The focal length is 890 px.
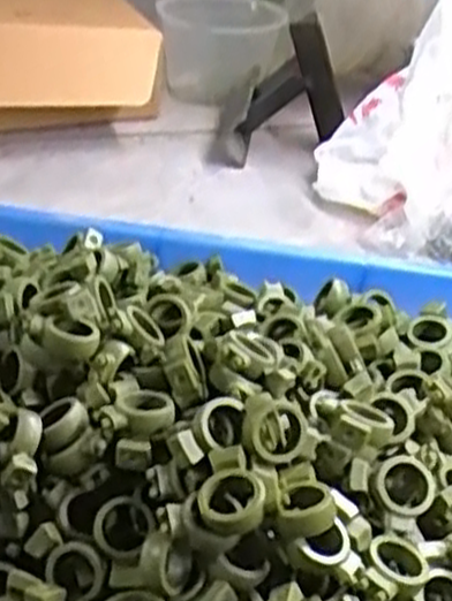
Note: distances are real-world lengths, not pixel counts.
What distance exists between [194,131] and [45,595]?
25.78 inches

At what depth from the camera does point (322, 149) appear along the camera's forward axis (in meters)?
0.854

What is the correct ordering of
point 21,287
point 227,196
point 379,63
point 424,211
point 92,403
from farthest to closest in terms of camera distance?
point 379,63 > point 227,196 > point 424,211 > point 21,287 > point 92,403

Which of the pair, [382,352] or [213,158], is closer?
[382,352]

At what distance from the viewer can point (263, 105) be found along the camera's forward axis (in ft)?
2.901

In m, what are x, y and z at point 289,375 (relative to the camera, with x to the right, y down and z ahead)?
(0.030, 0.036, 0.422)

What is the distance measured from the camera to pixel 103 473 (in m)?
0.384

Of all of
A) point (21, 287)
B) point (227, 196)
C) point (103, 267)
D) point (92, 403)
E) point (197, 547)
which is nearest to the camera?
point (197, 547)

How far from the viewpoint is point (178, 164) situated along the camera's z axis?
0.871 m

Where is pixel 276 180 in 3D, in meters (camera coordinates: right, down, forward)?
(0.046, -0.111, 0.851)

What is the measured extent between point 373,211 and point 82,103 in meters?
0.304

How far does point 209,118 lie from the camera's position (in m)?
0.975

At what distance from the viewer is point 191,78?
1.048 m

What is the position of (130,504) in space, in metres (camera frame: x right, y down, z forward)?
(-0.041, 0.090, 0.383)

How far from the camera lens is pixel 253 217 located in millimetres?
809

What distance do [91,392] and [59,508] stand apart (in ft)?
0.180

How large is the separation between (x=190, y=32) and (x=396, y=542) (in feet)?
2.482

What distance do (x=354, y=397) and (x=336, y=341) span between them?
0.194 ft

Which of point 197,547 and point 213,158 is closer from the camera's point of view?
point 197,547

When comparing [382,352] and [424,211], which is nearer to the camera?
[382,352]

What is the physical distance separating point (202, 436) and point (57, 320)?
98 mm

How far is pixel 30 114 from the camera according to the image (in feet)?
2.818

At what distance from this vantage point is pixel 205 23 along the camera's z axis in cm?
100.8
